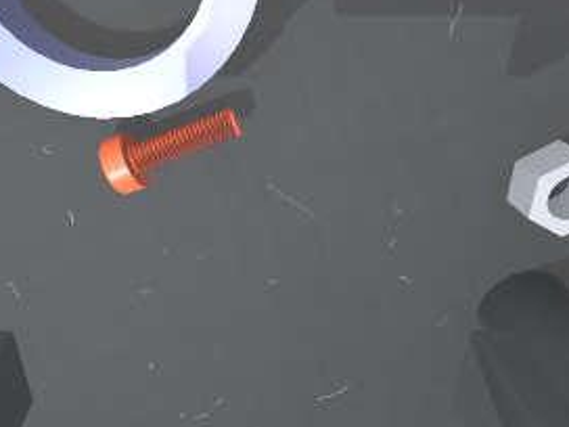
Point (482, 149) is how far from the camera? 19.6 cm.
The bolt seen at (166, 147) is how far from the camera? 16.5 cm.
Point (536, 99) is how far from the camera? 18.7 cm.
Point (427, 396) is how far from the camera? 26.7 cm.
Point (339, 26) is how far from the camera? 16.6 cm.
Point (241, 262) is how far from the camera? 21.3 cm.
